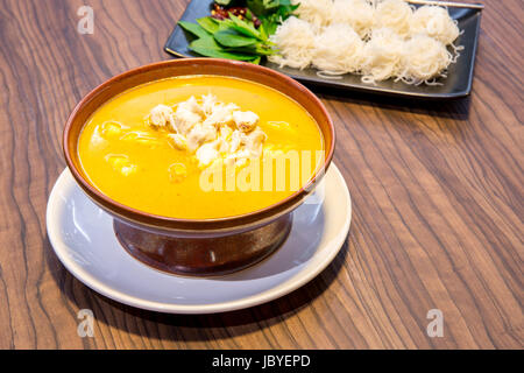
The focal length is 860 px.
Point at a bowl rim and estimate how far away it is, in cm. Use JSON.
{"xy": [195, 223], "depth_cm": 53.8}
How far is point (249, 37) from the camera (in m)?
0.845
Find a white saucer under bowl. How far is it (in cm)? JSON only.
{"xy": [193, 294], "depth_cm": 57.0}
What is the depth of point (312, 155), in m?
0.607
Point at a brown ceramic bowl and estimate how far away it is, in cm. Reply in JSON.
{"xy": [198, 233], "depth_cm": 54.6}
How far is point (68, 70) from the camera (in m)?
0.830
